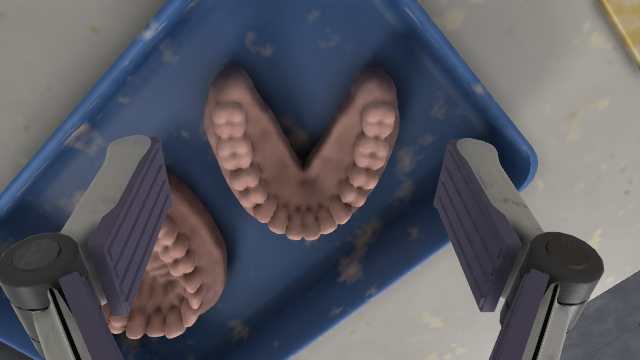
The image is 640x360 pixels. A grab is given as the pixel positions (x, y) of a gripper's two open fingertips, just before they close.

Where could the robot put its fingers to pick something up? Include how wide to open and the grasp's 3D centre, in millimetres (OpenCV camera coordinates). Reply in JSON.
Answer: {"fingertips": [[207, 178], [418, 107]], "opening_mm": 88, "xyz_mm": [-4, -14, 183]}

